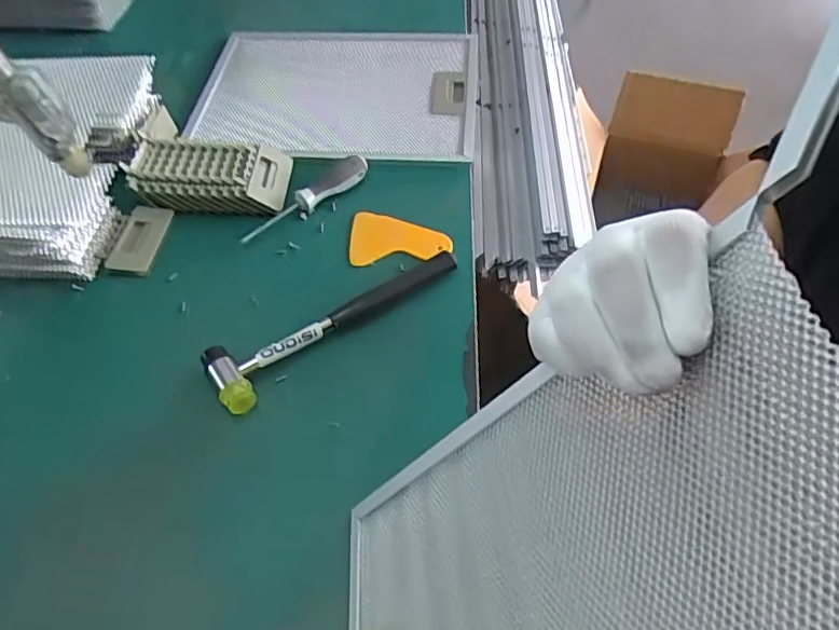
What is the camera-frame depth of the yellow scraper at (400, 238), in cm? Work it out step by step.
Opposite edges: (348, 239), (452, 239)
Real size parallel to the image plane: about 10.6 cm
Size in the image = 452 - 348 = 104 px
Focal length: about 610 px
Distance from the camera = focal length * real size / size in the image = 610 * 10.6 / 104 = 62.2 cm
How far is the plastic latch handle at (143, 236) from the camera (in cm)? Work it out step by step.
Opposite edges: (156, 208), (123, 273)
Real size parallel to the image plane: about 7.4 cm
Size in the image = sqrt((156 - 123)^2 + (273 - 208)^2) = 73 px
Distance from the camera = focal length * real size / size in the image = 610 * 7.4 / 73 = 61.8 cm
